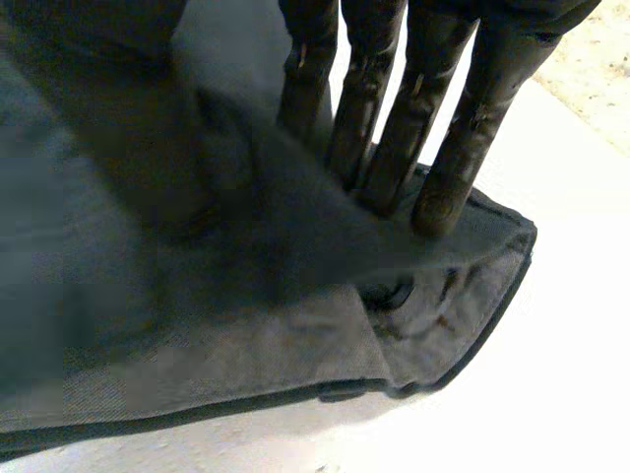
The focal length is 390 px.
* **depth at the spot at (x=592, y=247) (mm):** 354
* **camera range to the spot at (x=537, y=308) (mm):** 306
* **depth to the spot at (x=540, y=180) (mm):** 379
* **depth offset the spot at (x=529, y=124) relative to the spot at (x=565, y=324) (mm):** 121
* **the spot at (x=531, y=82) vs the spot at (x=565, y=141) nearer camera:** spot at (x=565, y=141)
